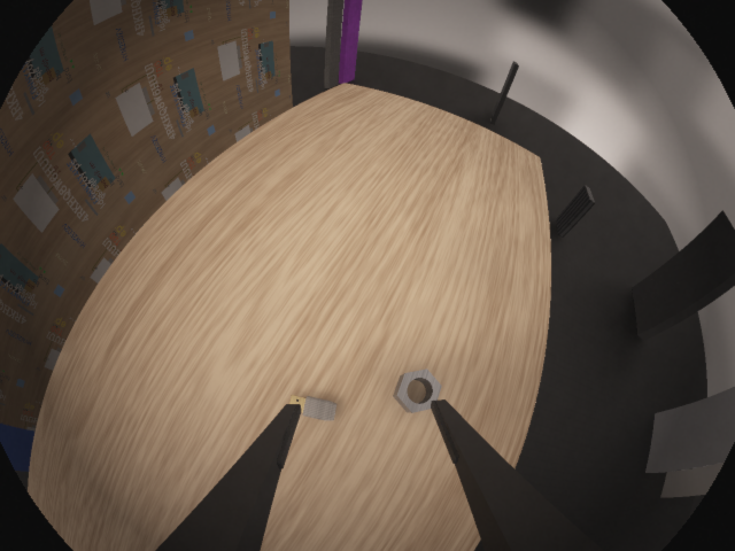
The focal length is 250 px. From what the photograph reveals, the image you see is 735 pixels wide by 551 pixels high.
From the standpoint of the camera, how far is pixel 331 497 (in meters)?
0.14

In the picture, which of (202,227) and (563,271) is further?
(563,271)

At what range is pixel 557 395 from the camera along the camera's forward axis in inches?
30.68

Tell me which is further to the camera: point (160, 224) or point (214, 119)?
point (214, 119)

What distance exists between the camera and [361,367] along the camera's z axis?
0.645 ft

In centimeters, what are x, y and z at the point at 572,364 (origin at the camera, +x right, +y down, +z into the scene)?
(96.7, 42.0, 85.2)

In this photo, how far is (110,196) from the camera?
274mm

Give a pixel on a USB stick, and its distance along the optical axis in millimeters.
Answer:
[316, 408], 167 millimeters

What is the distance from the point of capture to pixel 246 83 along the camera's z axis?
0.44m

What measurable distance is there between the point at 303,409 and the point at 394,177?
0.952 ft

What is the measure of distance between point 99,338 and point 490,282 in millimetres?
457

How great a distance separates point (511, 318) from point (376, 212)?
191mm

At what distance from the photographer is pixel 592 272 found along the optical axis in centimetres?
115.4

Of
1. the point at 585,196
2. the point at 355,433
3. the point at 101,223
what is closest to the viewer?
the point at 355,433

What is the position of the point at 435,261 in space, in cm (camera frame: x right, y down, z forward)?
(7.2, -1.5, 25.7)

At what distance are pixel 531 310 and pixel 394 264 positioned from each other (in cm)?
16.6

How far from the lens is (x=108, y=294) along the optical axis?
0.621 ft

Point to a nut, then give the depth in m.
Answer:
(428,385), 0.183 m

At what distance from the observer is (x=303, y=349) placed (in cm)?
19.9
